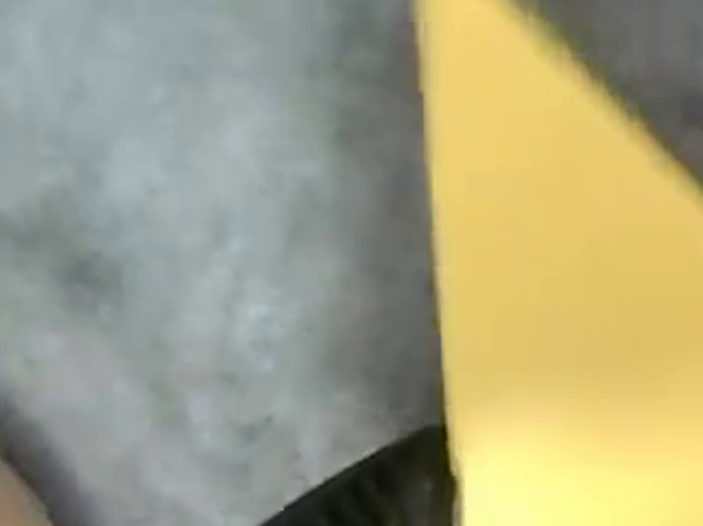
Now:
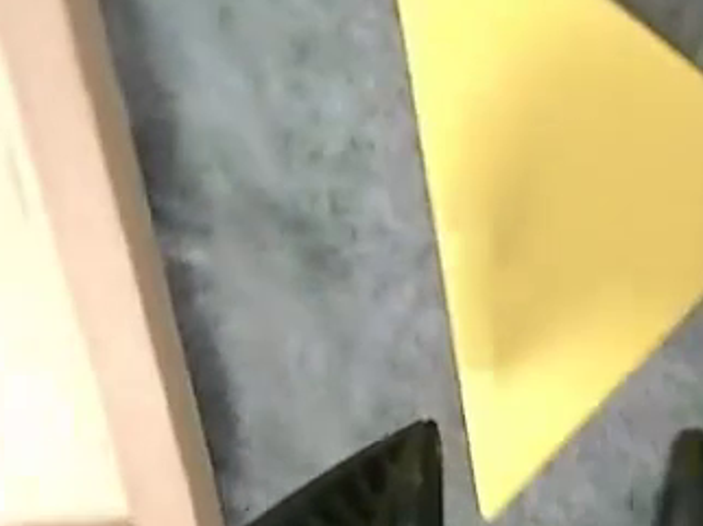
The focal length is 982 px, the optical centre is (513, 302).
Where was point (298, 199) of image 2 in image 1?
out of view
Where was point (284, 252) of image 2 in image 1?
[8, 280]
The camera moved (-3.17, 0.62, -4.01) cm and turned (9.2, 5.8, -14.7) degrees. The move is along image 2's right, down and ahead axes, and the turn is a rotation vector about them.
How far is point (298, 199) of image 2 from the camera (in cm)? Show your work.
Same point in image 1: out of view, so can't triangulate
Estimated depth ~ 13.8 cm
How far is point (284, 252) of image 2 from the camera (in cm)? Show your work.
Same point in image 1: (8, 280)
Lens distortion: small
Corrected for the turn = (8, 280) rotated by (-9.2, -5.8, 14.7) degrees = (-120, 291)
Disparity in x = -120 - 284 = -404 px
Pixels from centre = -120 - 513 = -633 px
Depth = (focal length * move right - pixels from centre * move ahead) / disparity = (982 * (-3.17) - (-633) * (-4.01)) / (-404) = (-3112.94 - 2538.33) / (-404) = -5651.27 / (-404) = 14.0 cm
